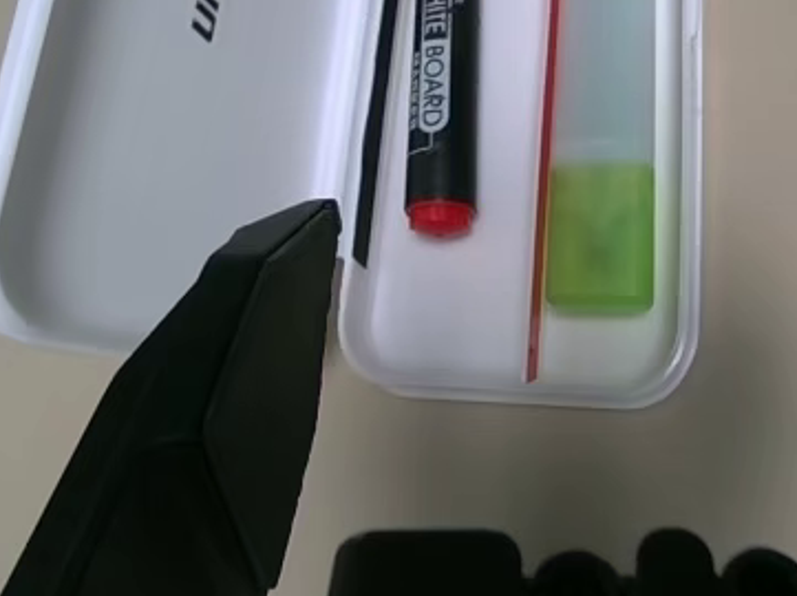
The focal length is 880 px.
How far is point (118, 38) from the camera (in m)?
0.177
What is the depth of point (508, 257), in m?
0.219
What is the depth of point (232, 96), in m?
0.203
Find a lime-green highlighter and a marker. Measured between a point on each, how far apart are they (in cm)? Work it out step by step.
Lime-green highlighter: at (601, 133), depth ≈ 21.8 cm
Marker: at (440, 195), depth ≈ 21.6 cm
Offset in the image plane ≈ 4.3 cm
Depth offset = 21.8 − 21.6 = 0.2 cm
Total distance = √(offset in the image plane² + depth offset²) = √(4.3² + 0.2²) = 4.3 cm
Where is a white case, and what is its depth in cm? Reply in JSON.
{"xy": [146, 135], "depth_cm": 18.1}
